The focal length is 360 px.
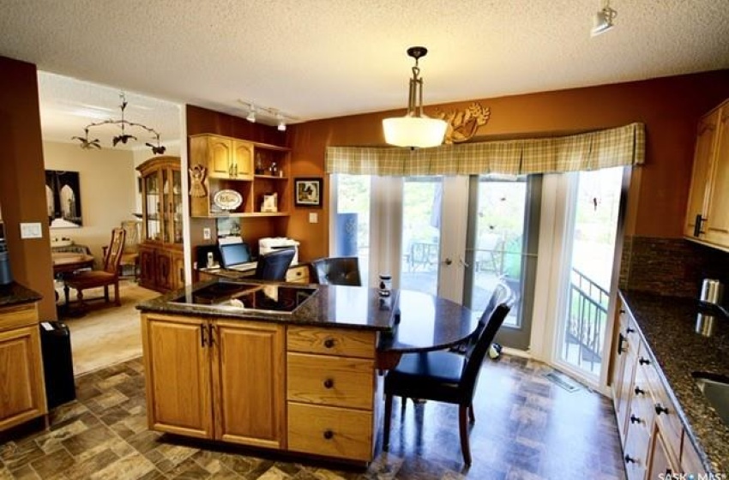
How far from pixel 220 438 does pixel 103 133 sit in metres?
5.30

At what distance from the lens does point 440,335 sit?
190 cm

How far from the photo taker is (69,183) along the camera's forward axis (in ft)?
19.6

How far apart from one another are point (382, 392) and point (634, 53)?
251 cm

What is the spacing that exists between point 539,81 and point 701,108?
1.02 meters

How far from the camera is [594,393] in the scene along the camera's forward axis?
2.81 m

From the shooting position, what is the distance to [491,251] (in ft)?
11.5

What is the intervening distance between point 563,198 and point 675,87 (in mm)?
1048

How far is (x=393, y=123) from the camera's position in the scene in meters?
1.87

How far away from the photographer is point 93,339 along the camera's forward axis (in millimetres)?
3686

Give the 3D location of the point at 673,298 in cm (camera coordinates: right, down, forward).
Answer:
(211, 40, 242)

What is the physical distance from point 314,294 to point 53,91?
10.5 ft

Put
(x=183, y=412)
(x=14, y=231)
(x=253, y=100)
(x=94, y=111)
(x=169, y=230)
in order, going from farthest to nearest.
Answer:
(x=169, y=230), (x=94, y=111), (x=253, y=100), (x=14, y=231), (x=183, y=412)

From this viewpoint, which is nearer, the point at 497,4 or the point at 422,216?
the point at 497,4

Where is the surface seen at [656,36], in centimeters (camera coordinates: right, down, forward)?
(153, -107, 187)

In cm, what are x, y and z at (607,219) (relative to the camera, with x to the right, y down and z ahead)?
(195, -17, 285)

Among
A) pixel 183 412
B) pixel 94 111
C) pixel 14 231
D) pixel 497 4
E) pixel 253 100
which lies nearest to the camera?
pixel 497 4

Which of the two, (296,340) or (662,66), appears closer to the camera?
(296,340)

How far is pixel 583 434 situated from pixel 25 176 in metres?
4.15

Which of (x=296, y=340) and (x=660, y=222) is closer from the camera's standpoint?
(x=296, y=340)

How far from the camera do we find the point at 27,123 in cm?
246

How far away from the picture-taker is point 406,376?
2.05 meters

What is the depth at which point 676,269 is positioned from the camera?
2.47 metres
